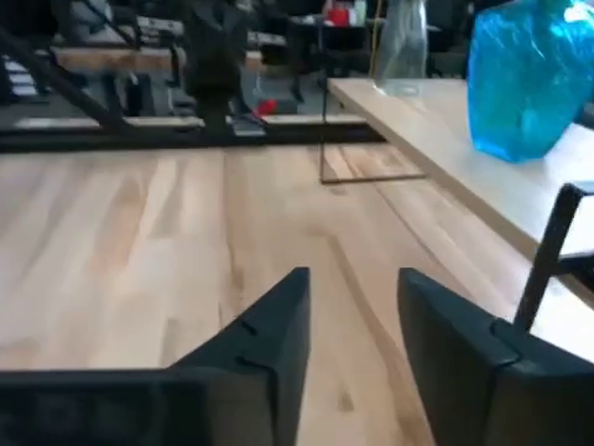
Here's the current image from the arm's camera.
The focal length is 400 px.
1. how much do we shift the wrist sideways to center the fingers on the blue vase @ (542, 39)
Measure in inches. Use a full sentence.
To be in line with the blue vase @ (542, 39), the fingertips should slide 4.8 inches right.
2. How far forward until the jaws are level with the blue vase @ (542, 39) (inches)? Use a full sentence.
In the gripper's forward direction, the gap from the tips to the blue vase @ (542, 39) measures 6.7 inches.
3. Homework: given the wrist camera view, must the robot's hand move up or down to point directly at the blue vase @ (542, 39)? Use a full sentence.
To aim directly at the blue vase @ (542, 39), the end effector must shift, in its own camera frame, up.
